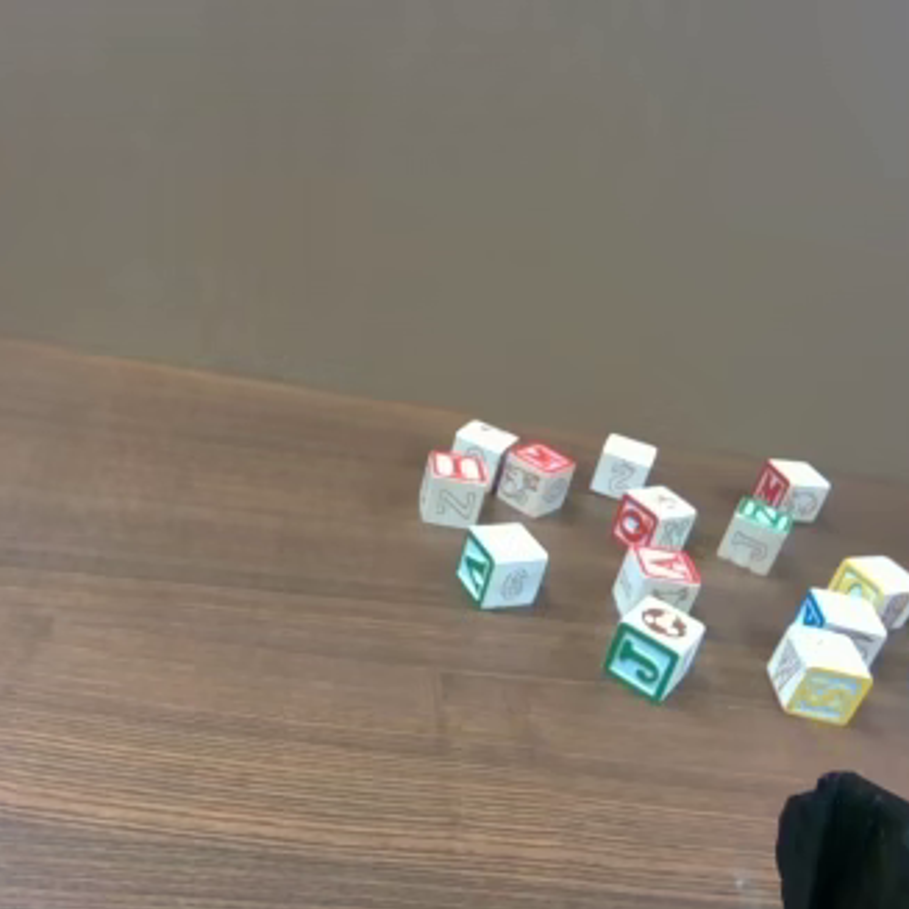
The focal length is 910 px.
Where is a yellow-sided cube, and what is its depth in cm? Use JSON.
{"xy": [868, 579], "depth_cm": 46.8}
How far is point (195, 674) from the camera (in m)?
0.347
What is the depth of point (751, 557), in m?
0.503
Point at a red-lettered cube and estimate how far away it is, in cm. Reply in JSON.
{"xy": [535, 471], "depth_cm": 50.3}
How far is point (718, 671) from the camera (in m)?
0.415
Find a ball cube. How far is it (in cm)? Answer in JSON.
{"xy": [504, 557], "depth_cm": 41.4}
